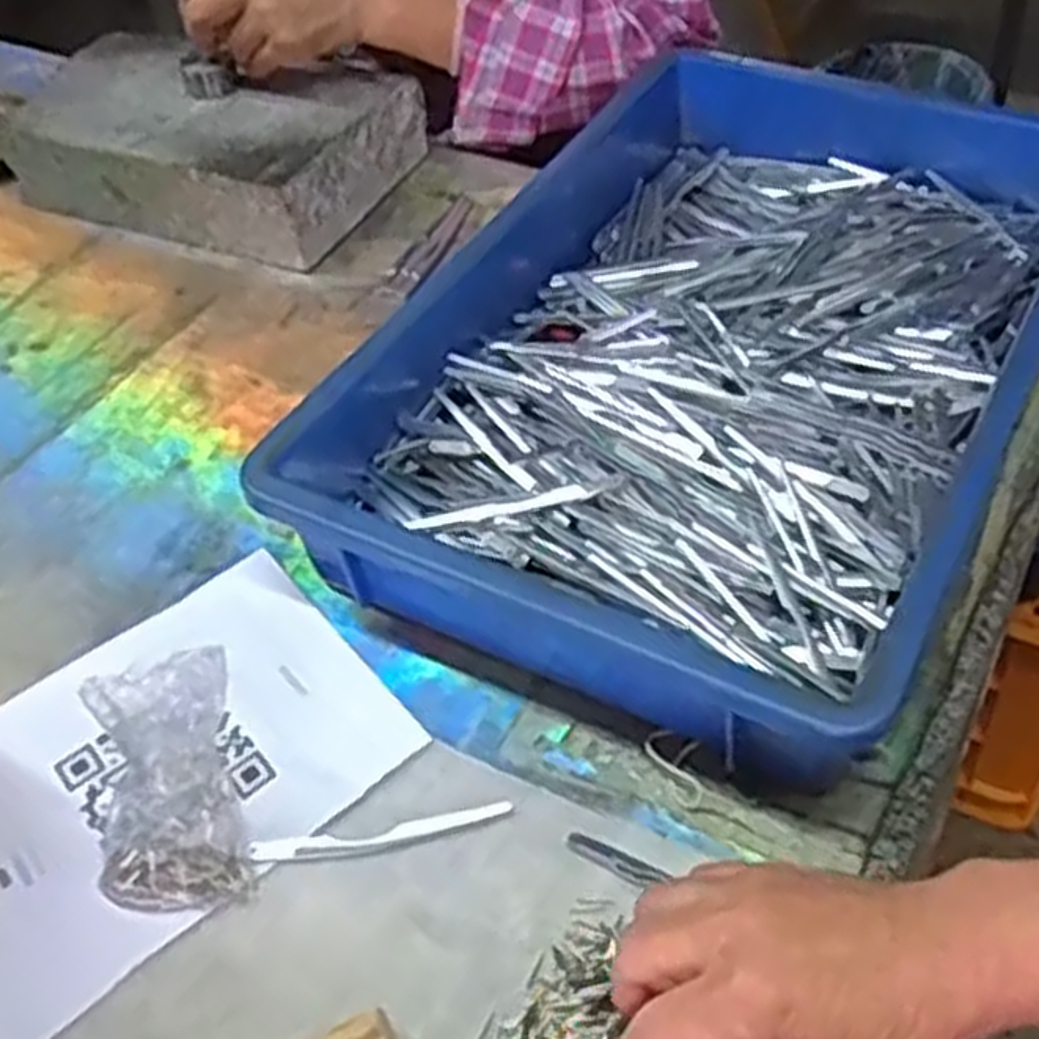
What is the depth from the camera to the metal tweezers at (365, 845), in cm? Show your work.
Edges: (248, 859), (507, 815)
Real span across the line of sight ≈ 10.5 cm
Apparent span = sqrt((507 - 248)^2 + (859 - 815)^2) = 263 px
Focal length ≈ 1190 px
Distance from the camera = focal length * real span / apparent span = 1190 * 10.5 / 263 = 47.5 cm
